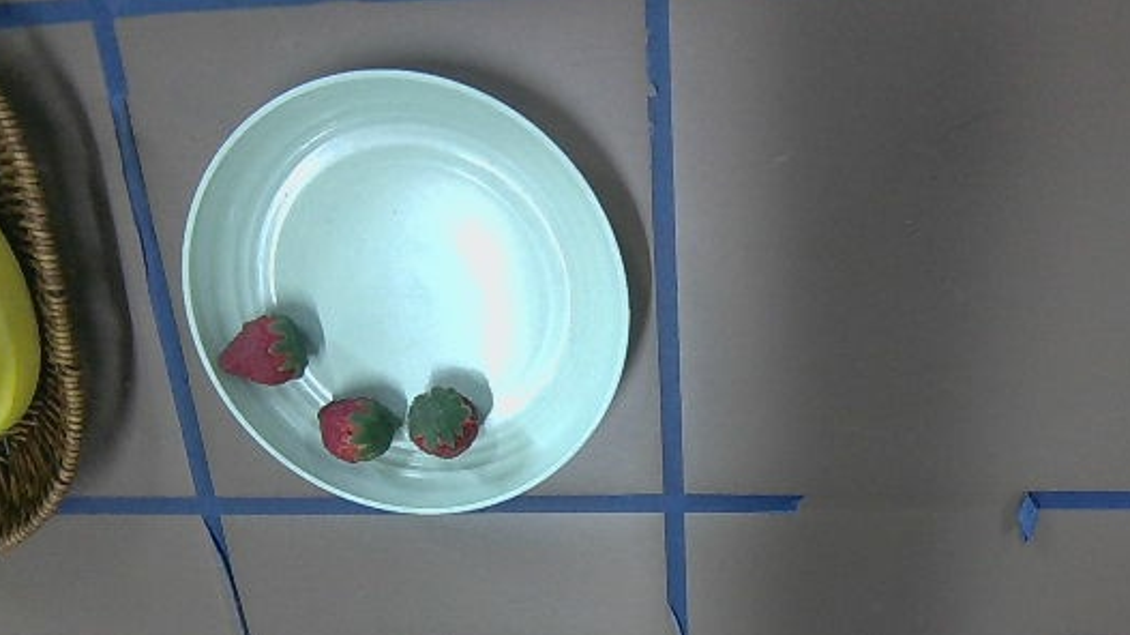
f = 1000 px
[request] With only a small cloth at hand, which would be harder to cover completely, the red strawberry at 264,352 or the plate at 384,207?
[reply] the plate
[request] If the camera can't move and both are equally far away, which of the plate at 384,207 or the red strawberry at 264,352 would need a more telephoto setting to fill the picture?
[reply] the red strawberry
